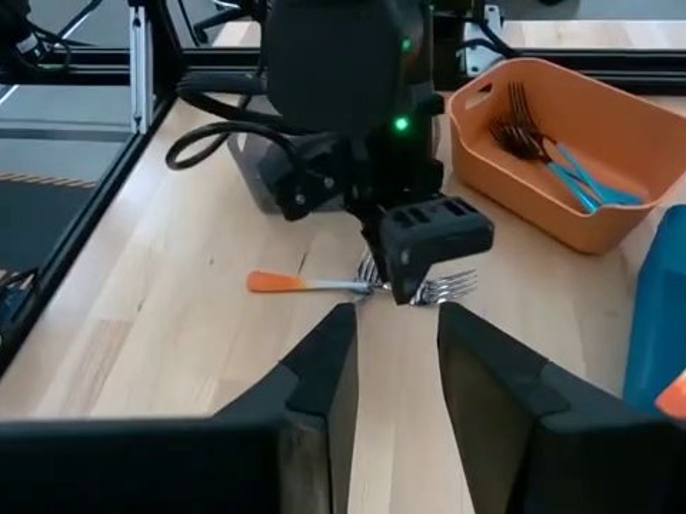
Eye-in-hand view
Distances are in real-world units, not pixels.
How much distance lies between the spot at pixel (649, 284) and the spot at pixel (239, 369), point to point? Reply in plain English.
The distance from the spot at pixel (649, 284) to the spot at pixel (239, 369) is 32.4 centimetres.
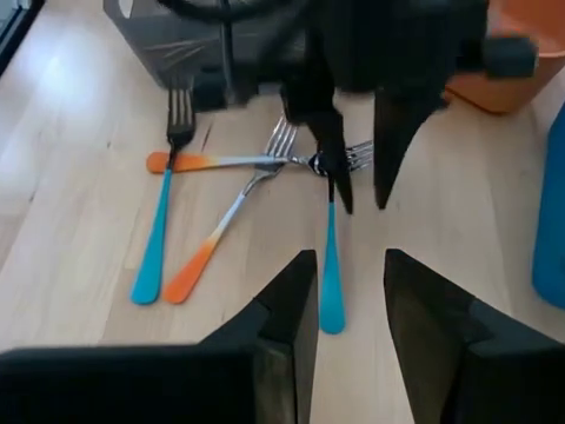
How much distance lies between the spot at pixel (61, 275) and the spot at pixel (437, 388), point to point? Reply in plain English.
The distance from the spot at pixel (61, 275) to the spot at pixel (437, 388) is 30.1 centimetres.
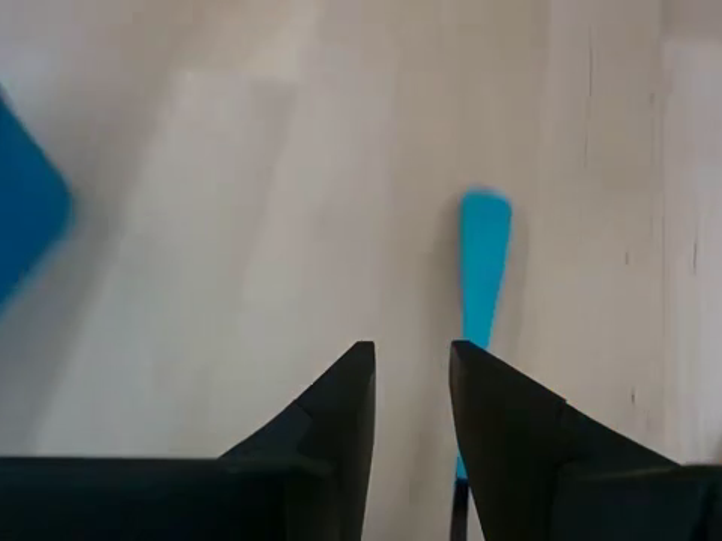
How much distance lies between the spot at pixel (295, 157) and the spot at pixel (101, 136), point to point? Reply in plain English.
The distance from the spot at pixel (295, 157) to the spot at pixel (101, 136) is 7.4 centimetres.
